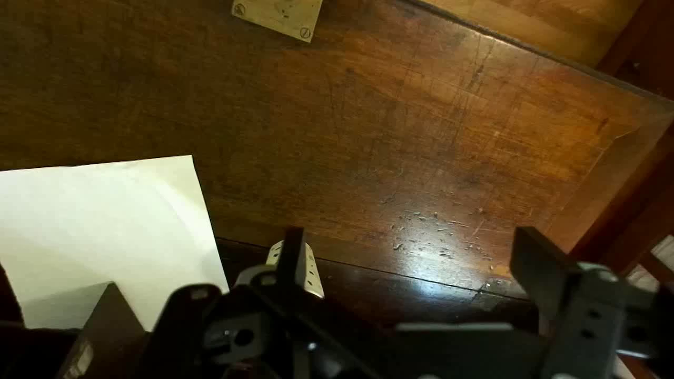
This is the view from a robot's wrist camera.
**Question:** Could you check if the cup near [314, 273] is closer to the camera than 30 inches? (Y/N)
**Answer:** Y

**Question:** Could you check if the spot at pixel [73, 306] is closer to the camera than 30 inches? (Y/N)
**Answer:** Y

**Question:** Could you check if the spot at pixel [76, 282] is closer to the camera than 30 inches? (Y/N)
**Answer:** Y

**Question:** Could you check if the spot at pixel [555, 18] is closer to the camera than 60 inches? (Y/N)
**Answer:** Y

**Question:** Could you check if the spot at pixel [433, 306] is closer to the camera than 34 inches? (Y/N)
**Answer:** Y

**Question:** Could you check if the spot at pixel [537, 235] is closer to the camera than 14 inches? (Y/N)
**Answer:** Y

